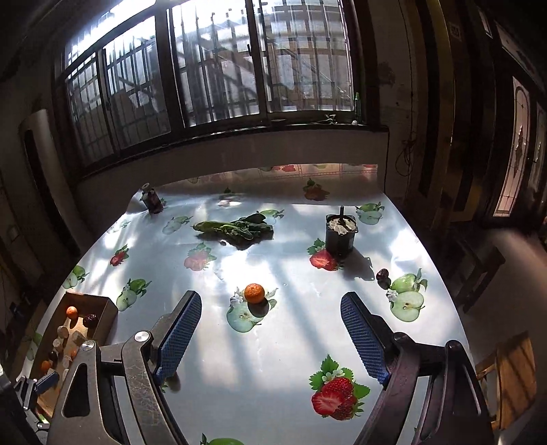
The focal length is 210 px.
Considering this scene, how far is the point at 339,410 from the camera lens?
17.7 centimetres

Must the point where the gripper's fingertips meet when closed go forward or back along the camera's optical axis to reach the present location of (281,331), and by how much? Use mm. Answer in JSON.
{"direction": "forward", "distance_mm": 155}

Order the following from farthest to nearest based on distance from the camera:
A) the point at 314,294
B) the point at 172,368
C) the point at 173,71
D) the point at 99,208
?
the point at 99,208 > the point at 173,71 > the point at 314,294 > the point at 172,368

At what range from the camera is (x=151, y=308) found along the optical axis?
0.33 meters

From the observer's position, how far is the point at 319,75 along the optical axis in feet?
3.24

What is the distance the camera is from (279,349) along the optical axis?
26.2 centimetres

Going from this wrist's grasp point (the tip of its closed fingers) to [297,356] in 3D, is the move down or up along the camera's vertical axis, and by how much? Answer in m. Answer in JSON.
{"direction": "down", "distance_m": 0.126}

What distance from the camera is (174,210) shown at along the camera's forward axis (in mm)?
635

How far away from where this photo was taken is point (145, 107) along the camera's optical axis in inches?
45.60

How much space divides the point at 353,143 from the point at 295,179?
0.76 meters

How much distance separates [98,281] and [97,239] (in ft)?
6.34

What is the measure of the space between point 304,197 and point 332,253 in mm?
243

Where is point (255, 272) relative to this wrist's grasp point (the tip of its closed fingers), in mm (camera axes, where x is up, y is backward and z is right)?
(-31, -257, -29)

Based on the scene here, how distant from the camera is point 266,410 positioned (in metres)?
0.19

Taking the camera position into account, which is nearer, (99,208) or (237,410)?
(237,410)

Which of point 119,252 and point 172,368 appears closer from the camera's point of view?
point 172,368

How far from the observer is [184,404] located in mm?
196

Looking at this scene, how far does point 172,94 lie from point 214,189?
1.04m

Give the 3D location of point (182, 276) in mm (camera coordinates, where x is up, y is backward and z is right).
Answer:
(-80, -395, -178)

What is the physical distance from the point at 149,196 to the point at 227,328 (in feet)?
1.85

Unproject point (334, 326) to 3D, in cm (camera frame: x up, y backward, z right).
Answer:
(-13.2, -27.9, 9.5)

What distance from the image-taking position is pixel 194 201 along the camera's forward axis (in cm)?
66.2

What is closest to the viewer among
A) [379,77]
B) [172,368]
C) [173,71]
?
[172,368]

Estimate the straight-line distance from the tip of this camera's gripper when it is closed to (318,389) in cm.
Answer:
18.2

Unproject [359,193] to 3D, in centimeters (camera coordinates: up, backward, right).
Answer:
(12.6, -56.7, 26.2)

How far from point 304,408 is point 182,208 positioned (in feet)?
2.05

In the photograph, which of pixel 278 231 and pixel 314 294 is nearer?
pixel 314 294
